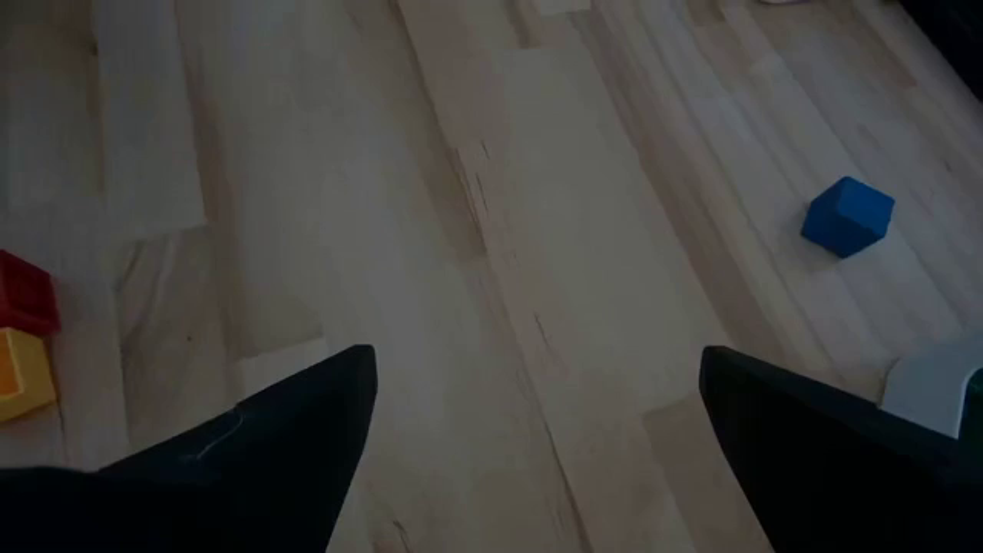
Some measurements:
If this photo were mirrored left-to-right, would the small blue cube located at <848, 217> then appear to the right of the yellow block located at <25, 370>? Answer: no
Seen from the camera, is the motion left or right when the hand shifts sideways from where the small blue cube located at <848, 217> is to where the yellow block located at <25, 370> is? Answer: left
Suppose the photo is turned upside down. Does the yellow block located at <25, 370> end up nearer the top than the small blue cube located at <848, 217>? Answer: yes
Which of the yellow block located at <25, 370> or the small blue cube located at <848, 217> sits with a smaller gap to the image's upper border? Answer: the small blue cube
